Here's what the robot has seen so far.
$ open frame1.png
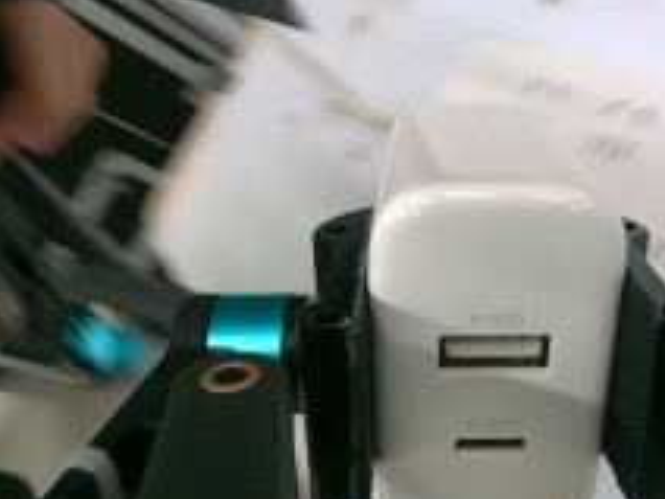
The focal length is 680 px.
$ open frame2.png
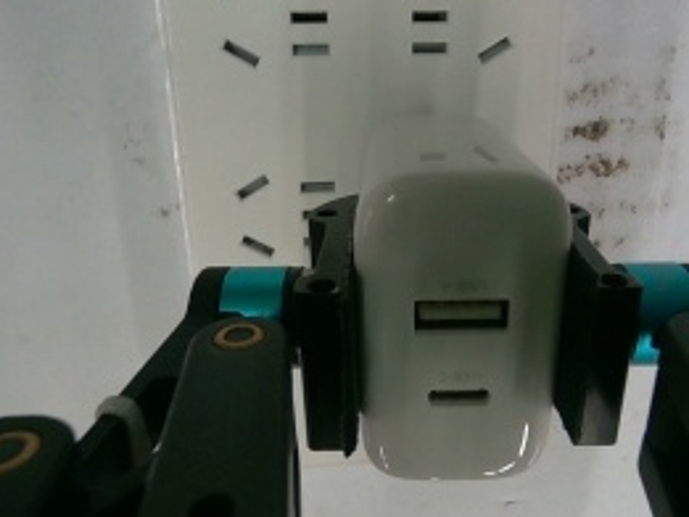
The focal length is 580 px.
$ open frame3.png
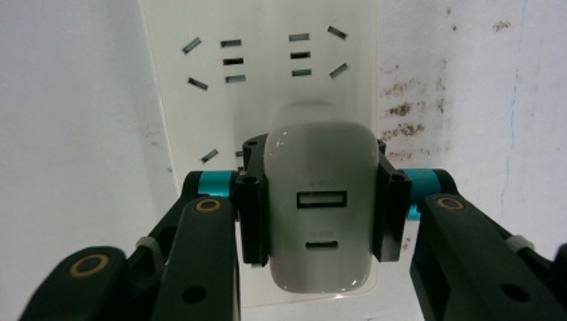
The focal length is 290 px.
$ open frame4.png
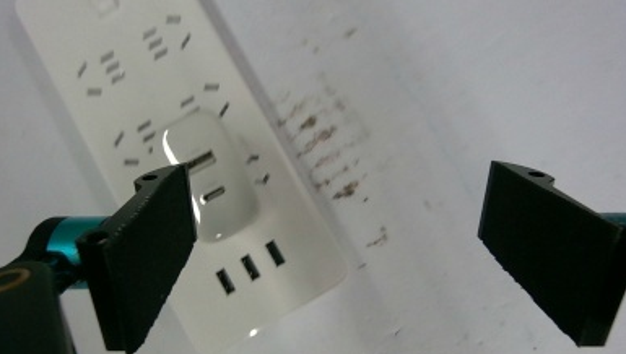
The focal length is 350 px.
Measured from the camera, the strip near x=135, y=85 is 7 in away.
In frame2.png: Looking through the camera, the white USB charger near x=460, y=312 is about 3 in away.
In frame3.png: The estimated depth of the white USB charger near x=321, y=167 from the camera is 3 in.
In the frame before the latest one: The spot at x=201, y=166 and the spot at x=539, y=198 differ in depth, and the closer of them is the spot at x=201, y=166.
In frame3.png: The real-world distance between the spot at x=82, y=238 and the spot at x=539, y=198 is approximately 10 in.
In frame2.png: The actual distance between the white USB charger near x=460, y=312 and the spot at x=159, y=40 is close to 4 in.
